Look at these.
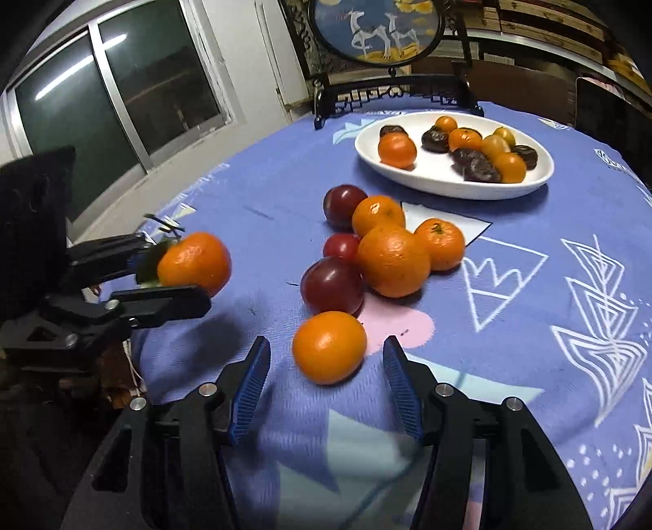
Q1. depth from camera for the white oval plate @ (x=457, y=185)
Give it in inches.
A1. Roughly 7.2 inches

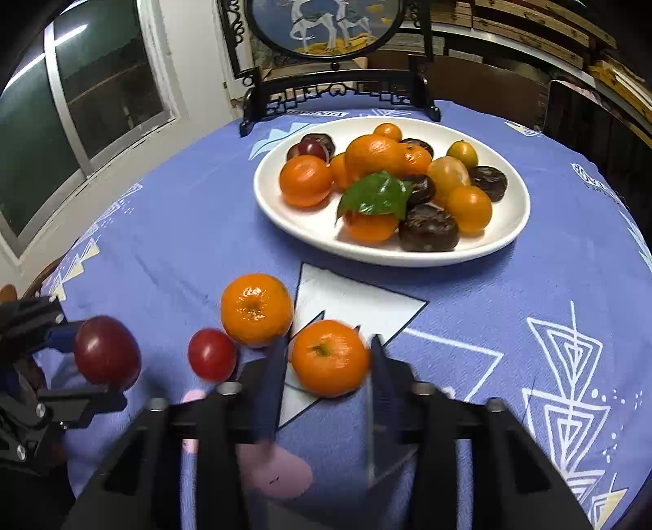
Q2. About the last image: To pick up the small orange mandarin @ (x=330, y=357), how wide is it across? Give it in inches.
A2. Roughly 1.4 inches

